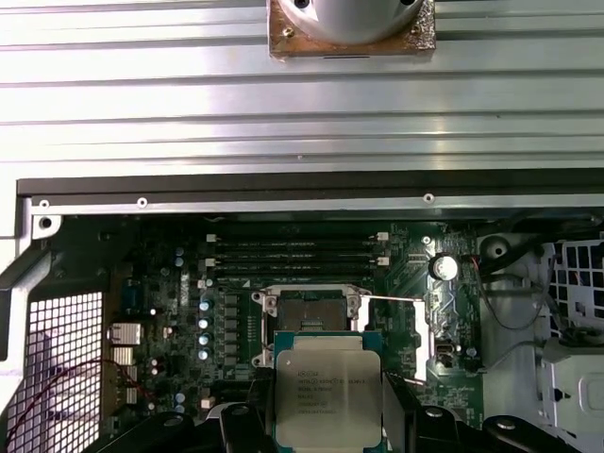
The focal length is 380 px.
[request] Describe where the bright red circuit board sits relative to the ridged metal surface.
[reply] The circuit board is green, not red; it's below the ridged metal surface in the image.
[request] Please report the distance between the lens and the spot at pixel (401,144). [cm]
[reply] about 35.2 cm
[request] Please compute the straight-line distance between the spot at pixel (267,378) and the cpu at (327,389). [cm]
[reply] about 2.6 cm
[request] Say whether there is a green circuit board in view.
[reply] Yes, there is.
[request] How far off is the cpu at (327,389) from whoever took this picture? [cm]
[reply] about 15.2 cm
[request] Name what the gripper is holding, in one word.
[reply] CPU
